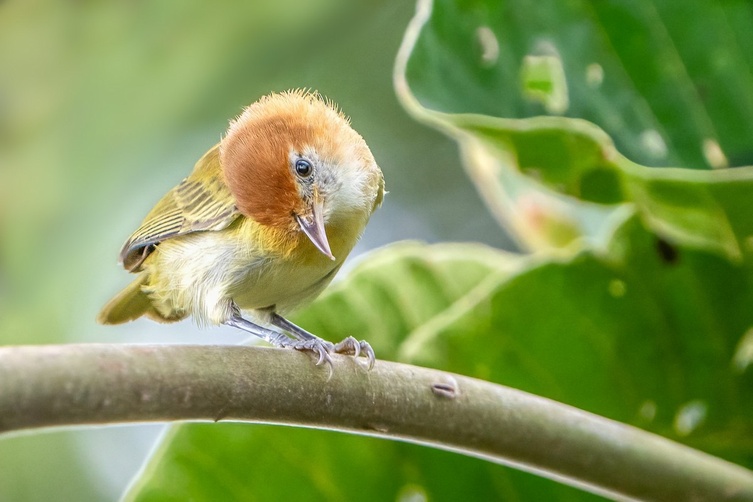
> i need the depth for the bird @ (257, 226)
Estimated at 10.6 in.
